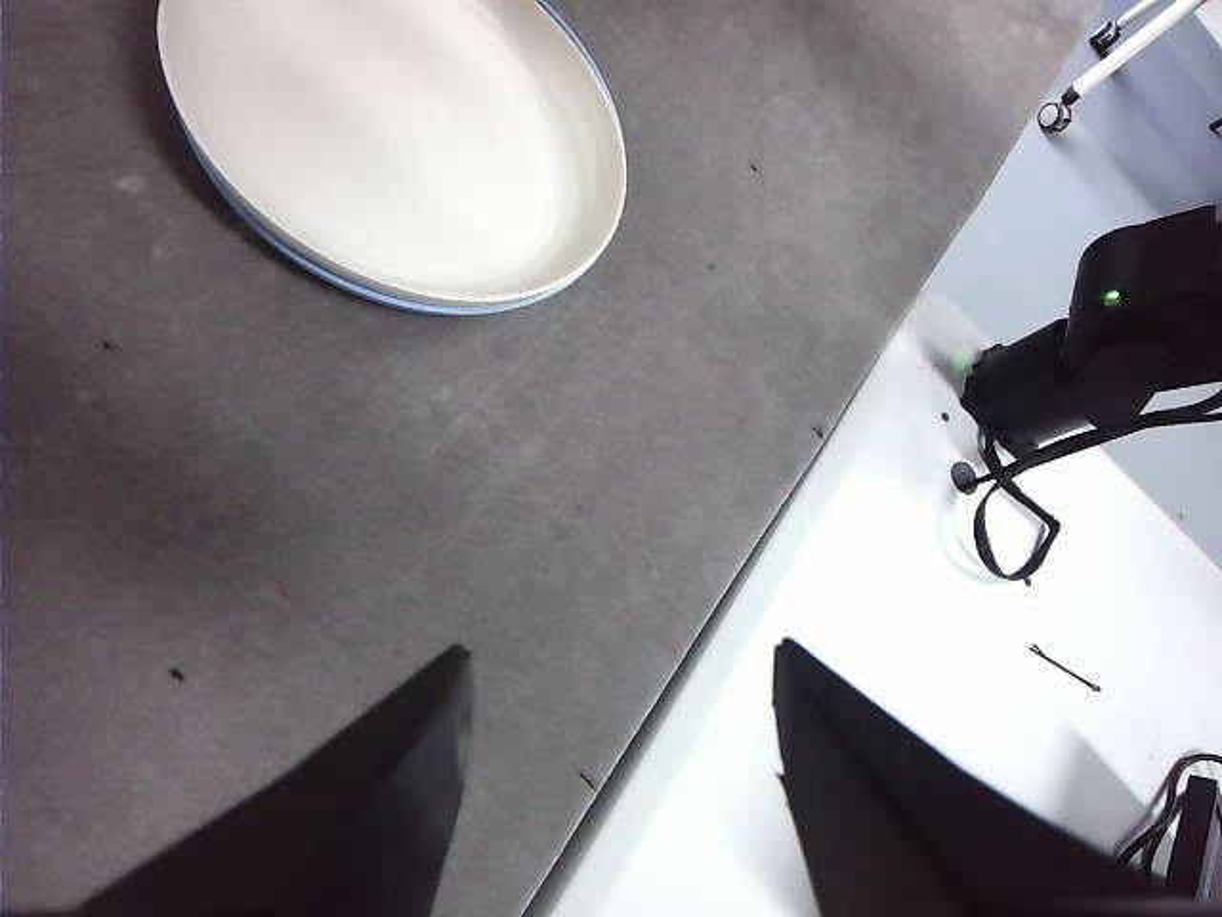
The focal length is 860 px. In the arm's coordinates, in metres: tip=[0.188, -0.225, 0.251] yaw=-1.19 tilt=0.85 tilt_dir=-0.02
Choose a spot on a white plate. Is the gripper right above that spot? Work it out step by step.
White plate: pixel (422, 148)
Going straight down, the gripper lands at: (377, 772)
Gap right in the picture ≈ -0.011 m (as if seen from straight overhead; perspective puts the point's pixel right of the landing spot)
Gap up in the picture ≈ 0.273 m
Picture right, in the arm's axes = (cos(yaw), sin(yaw)) = (cos(-1.19), sin(-1.19)) = (0.372, -0.928)
Picture up, in the arm's axes = (-sin(yaw), cos(yaw)) = (0.928, 0.372)
Move = gap right * picture right + gap up * picture up = -0.011 * (0.372, -0.928) + 0.273 * (0.928, 0.372) = (0.249, 0.112) m
Target = tip + move = (0.188, -0.225) + (0.249, 0.112) = (0.437, -0.113) m
Length of the move = sqrt(0.249^2 + 0.112^2) = 0.273 m
Lined up (within 0.02 m)? 0.273 >= 0.02, so no
